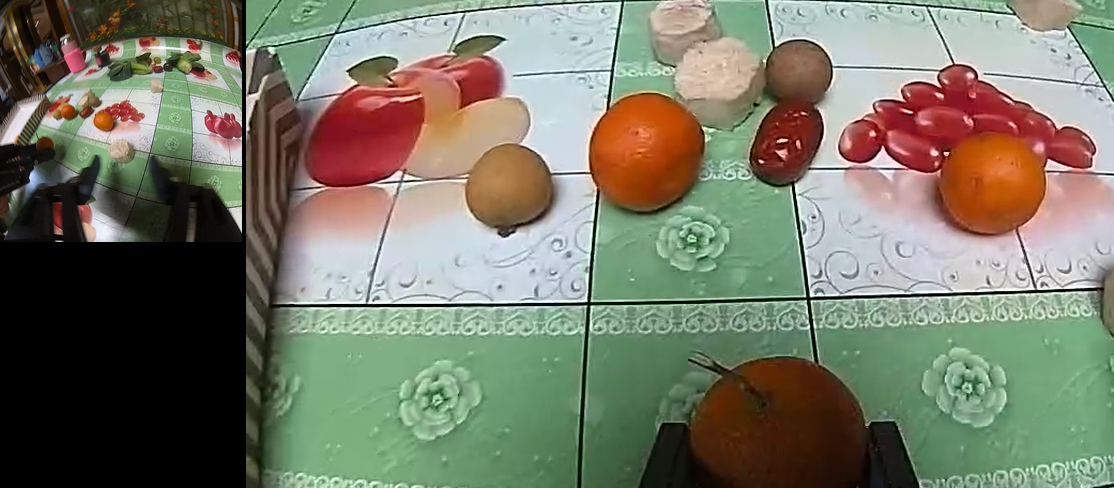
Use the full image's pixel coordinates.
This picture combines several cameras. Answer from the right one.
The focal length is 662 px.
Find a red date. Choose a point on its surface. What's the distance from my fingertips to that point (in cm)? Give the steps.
Where the fingertips would meet: pixel (776, 444), depth ~ 13.1 cm
Red date: pixel (787, 139), depth ~ 18.7 cm
Forward = object depth - fingertip depth = 18.7 - 13.1 = 5.6 cm
Right of the fingertips ~ 0.3 cm
Down from the fingertips ~ -7.3 cm
Distance = sqrt(forward**2 + right**2 + down**2) = sqrt(5.6**2 + 0.3**2 + (-7.3)**2) = 9.2 cm
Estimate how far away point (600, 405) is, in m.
0.153
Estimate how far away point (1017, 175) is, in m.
0.173
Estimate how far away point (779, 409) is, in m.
0.105
